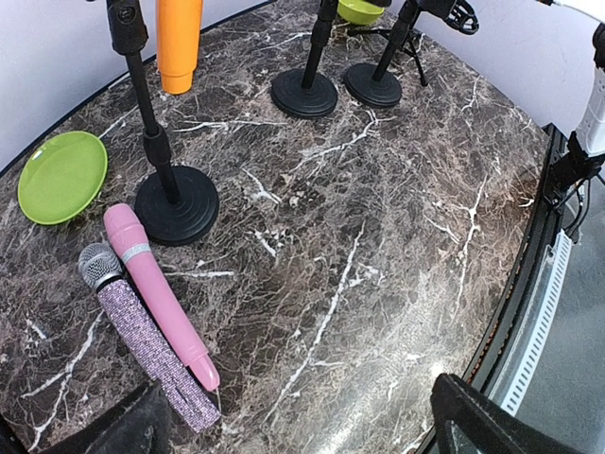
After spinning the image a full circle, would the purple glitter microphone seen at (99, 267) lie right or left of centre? Left.
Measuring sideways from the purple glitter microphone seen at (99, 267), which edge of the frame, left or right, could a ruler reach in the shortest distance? Left.
